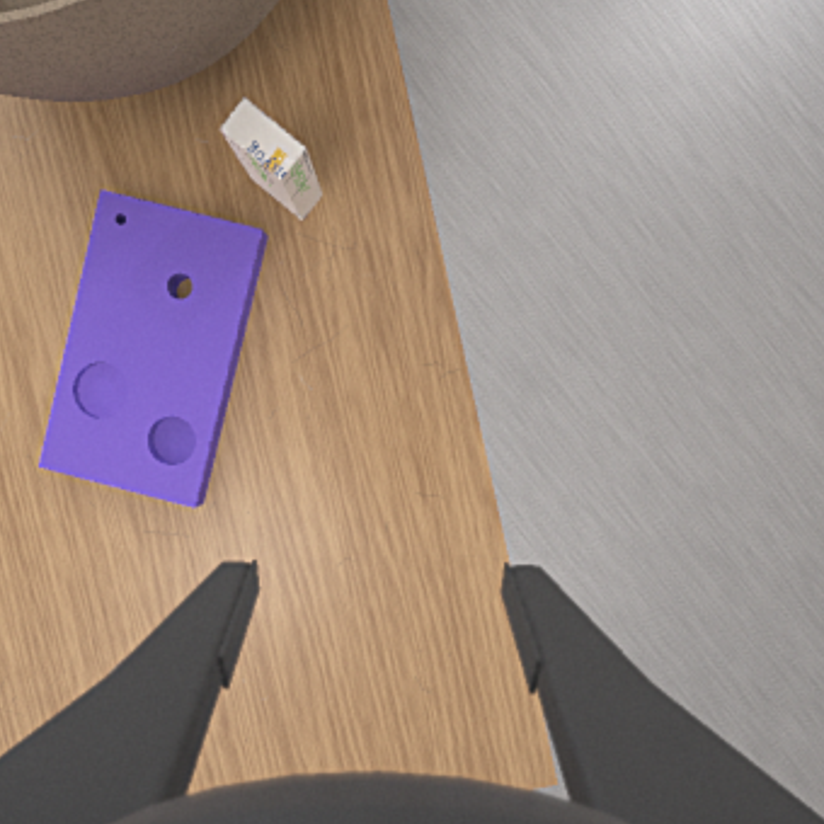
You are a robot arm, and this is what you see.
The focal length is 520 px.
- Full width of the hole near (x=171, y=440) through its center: 1 inch
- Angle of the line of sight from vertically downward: 2°
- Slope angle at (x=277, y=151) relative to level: 1°
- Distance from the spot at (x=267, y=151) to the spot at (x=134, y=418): 6 inches
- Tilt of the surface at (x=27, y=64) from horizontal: 82°
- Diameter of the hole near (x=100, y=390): 1 inch
